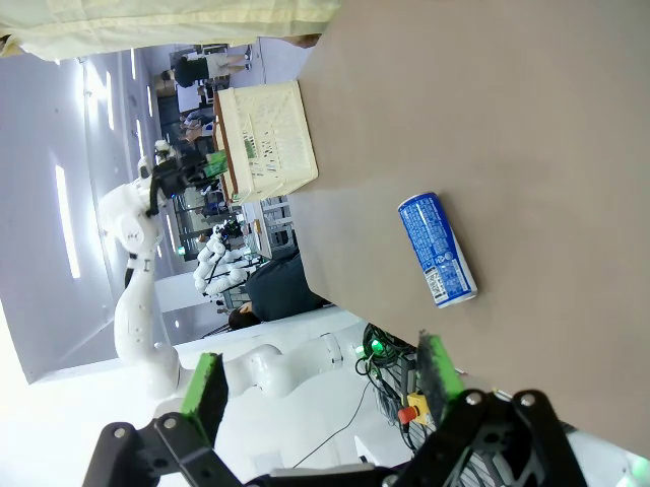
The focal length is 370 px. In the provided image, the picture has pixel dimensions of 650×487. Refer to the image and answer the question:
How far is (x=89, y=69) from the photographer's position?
11.629 ft

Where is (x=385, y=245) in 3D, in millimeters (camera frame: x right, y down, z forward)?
(104, -9, 622)

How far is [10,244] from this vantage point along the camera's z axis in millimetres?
1725

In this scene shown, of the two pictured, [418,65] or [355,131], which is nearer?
[418,65]

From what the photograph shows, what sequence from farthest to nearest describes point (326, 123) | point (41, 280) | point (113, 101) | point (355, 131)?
point (113, 101)
point (41, 280)
point (326, 123)
point (355, 131)

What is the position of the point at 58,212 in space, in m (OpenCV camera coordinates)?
(-2.284, -0.322, 2.551)

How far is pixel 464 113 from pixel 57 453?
100.30 inches

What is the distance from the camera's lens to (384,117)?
20.46 inches

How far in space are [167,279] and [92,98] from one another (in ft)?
9.471

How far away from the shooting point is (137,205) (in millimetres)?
812

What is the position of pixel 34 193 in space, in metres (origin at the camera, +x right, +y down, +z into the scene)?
(-2.227, -0.435, 2.154)

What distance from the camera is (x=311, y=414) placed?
195.9cm

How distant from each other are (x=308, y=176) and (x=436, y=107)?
0.489 metres

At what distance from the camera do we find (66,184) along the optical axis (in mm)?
2788

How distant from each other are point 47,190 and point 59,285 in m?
0.810

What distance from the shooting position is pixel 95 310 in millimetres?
2917

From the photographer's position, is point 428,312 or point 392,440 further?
point 392,440

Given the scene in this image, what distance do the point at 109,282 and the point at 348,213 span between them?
11.744 feet

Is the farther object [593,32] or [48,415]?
[48,415]

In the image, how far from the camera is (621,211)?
0.212 metres

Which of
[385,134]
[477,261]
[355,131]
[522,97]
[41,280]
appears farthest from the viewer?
[41,280]

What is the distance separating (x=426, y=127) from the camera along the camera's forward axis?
16.97 inches

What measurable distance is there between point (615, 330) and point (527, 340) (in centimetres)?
11.8
